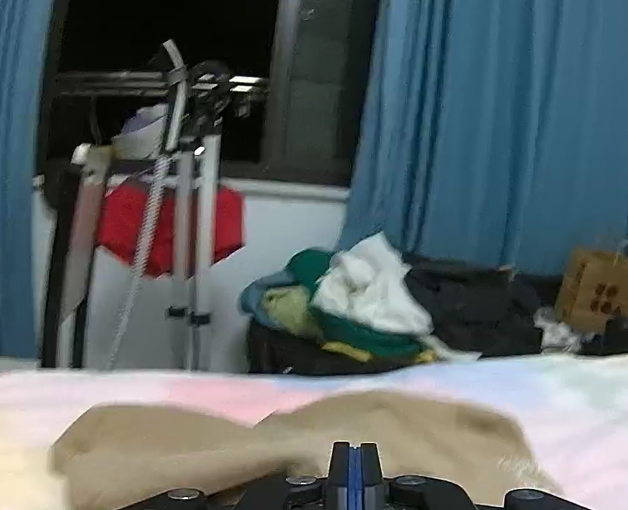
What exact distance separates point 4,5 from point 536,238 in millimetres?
2136

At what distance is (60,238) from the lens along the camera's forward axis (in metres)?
0.924

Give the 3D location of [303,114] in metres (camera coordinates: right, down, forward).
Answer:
(-0.043, -0.517, 1.918)

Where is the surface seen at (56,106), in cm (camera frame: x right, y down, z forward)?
(-102.2, -61.1, 189.6)

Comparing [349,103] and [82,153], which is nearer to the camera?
[82,153]

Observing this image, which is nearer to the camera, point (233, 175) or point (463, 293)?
point (463, 293)

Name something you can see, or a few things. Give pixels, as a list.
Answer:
- pastel tie-dye bed [600,393]

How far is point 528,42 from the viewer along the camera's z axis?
1.799 m

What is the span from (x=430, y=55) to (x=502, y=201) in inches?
23.65

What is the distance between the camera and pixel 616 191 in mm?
1990

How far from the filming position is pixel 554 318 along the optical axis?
1763mm

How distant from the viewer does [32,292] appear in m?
1.644

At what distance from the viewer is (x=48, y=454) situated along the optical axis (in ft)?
1.349

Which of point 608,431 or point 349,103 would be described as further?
point 349,103

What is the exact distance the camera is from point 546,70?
1.845 m

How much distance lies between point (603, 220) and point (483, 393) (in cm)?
168.0

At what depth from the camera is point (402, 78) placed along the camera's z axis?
1.704m

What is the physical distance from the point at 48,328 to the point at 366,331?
2.450 feet
